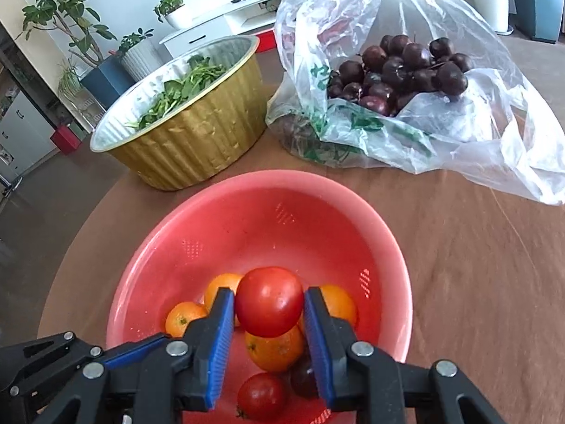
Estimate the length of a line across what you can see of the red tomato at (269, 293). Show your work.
True size ≈ 3.0 cm
Edges: (269, 267), (269, 337)
Size in pixels = 337 - 267 = 70 px
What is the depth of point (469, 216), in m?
0.18
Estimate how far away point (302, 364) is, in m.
0.14
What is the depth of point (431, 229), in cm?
18.6
